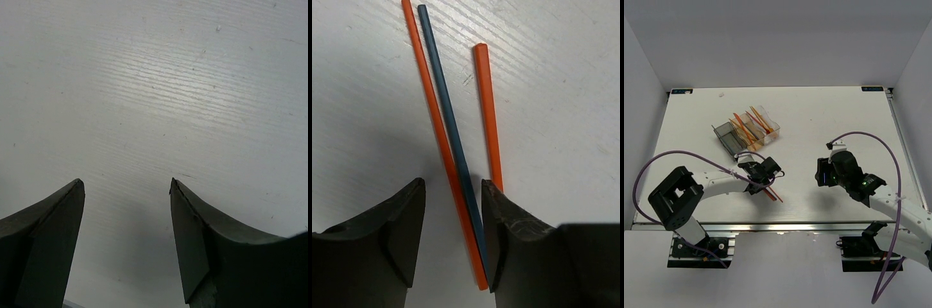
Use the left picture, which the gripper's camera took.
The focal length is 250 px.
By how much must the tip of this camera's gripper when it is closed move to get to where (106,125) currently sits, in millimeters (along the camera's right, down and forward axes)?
(-28, -45, 83)

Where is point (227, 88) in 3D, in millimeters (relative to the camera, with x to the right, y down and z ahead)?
(63, -56, 219)

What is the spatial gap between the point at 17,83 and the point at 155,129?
5.71 inches

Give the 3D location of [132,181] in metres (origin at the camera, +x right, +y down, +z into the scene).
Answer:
(-0.020, 0.025, 0.230)

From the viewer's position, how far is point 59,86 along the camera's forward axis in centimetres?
23.4

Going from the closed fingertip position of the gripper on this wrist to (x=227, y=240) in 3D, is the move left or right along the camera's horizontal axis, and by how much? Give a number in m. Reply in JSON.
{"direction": "right", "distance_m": 0.034}

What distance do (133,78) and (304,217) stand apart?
0.189m

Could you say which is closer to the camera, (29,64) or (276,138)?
(276,138)

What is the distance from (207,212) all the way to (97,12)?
0.214 meters

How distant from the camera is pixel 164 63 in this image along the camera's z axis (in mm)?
223

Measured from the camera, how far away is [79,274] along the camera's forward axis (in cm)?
24.0

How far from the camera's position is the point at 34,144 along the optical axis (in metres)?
0.239

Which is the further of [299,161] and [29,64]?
[29,64]

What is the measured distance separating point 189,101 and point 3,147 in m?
0.188

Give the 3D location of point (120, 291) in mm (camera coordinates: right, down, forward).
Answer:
(-32, 132, 236)

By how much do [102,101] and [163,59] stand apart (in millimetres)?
67

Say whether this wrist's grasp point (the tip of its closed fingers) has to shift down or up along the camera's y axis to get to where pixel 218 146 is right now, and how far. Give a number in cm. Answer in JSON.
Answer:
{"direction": "up", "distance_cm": 2.6}

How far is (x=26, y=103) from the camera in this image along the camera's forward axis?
0.239 meters

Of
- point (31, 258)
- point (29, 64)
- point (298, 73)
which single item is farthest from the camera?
point (29, 64)

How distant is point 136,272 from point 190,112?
0.156 meters

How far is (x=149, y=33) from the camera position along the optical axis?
8.81 inches

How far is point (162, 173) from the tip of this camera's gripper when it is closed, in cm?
8.2

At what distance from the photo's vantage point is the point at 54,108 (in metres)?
0.236

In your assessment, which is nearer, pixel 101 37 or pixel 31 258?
pixel 31 258

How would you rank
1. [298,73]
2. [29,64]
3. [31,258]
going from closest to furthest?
[31,258]
[298,73]
[29,64]

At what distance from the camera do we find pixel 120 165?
231 millimetres

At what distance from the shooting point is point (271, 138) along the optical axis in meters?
0.216
